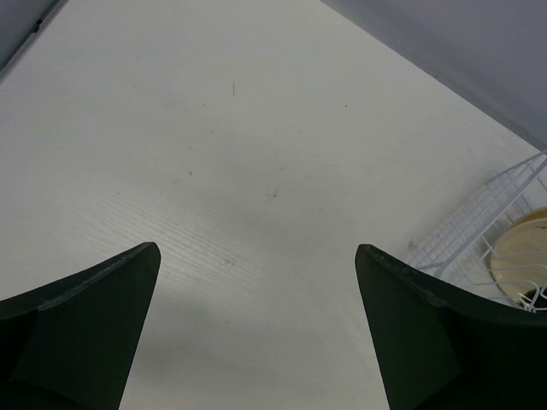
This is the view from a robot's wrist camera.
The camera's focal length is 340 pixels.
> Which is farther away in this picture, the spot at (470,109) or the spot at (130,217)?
The spot at (470,109)
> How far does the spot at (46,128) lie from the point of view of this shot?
About 320 mm
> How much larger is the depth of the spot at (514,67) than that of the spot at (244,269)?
About 123 mm
